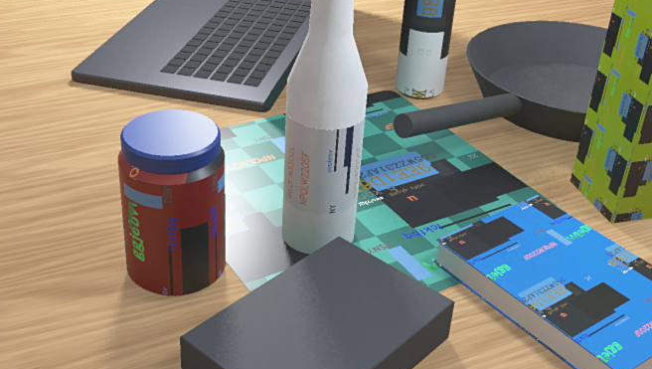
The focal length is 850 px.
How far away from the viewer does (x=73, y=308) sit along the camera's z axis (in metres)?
0.611

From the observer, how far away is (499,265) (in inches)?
25.49

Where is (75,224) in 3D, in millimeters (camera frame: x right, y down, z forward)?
(-207, 33, 697)

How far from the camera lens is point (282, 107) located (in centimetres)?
89.0

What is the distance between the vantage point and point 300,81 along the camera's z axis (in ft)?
2.005

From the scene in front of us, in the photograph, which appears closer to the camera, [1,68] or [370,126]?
[370,126]

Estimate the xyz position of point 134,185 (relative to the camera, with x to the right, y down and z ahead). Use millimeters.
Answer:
(-131, 1, 577)

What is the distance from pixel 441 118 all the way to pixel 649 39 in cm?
18.2

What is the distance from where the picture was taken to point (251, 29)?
3.378 ft

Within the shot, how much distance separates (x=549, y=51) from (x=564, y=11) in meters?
0.186

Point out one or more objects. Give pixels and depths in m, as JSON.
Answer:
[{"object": "can", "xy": [425, 31], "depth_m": 0.876}, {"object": "jar", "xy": [173, 201], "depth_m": 0.577}, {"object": "book", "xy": [578, 292], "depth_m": 0.625}, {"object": "bottle", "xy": [325, 115], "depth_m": 0.613}]

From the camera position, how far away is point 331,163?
2.084 ft

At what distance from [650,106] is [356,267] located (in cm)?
27.4

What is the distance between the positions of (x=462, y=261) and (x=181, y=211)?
22.0 centimetres

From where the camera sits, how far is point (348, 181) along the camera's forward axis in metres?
0.652

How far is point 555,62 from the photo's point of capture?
1.017 m
